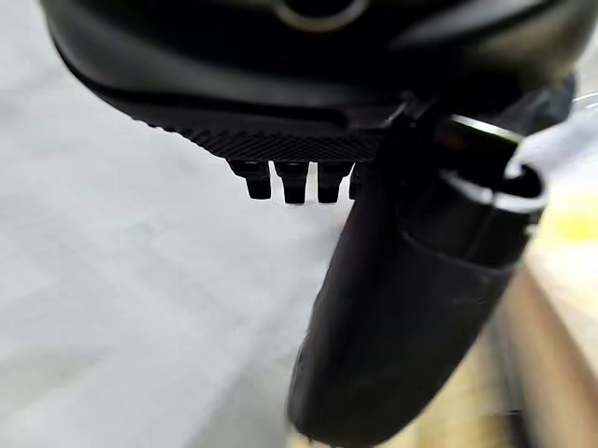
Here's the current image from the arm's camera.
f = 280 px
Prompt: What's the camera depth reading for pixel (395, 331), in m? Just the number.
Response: 0.062

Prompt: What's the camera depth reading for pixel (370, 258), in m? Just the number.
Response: 0.059

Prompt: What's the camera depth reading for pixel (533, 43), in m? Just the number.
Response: 0.039

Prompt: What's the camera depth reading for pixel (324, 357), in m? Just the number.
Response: 0.078

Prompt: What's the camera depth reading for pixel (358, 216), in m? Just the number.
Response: 0.064

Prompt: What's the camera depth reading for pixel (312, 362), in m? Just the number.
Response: 0.084

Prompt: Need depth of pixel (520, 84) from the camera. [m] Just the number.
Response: 0.045

